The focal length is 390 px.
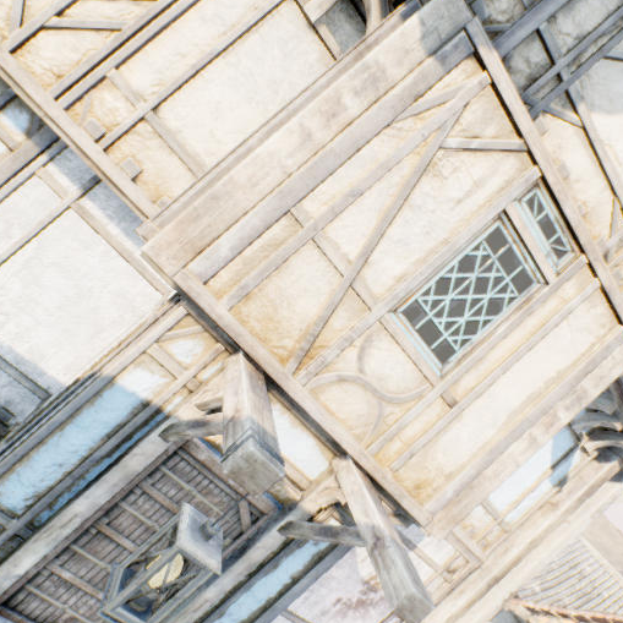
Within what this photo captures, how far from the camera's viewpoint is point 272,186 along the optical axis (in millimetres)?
2877

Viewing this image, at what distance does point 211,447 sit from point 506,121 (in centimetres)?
374

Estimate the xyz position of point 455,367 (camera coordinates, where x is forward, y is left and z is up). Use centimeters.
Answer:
(361, -134, -52)

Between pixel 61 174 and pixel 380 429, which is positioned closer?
pixel 380 429

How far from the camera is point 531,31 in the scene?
3127 millimetres

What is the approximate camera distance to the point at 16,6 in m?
3.19

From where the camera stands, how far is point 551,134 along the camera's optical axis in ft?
11.3

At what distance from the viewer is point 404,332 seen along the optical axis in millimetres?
3422

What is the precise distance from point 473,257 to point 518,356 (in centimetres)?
112

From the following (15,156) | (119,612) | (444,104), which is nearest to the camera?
(119,612)

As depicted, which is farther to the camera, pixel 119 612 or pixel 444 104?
pixel 444 104

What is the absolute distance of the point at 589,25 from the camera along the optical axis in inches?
128

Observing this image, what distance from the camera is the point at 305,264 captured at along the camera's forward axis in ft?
10.1

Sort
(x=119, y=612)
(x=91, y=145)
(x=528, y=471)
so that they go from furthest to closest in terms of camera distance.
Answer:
(x=528, y=471)
(x=91, y=145)
(x=119, y=612)

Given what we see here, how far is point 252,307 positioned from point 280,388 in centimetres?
80

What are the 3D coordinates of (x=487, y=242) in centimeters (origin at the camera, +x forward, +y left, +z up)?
(336, -155, 61)

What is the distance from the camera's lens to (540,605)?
10.4 metres

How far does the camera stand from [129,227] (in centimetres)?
436

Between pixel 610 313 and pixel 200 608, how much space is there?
4.88 metres

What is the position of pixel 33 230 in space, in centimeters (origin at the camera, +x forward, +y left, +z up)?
(416, 289, 85)

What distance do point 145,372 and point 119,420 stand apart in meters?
0.46

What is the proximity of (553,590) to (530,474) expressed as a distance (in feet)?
37.0

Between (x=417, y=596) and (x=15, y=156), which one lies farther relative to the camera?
(x=15, y=156)
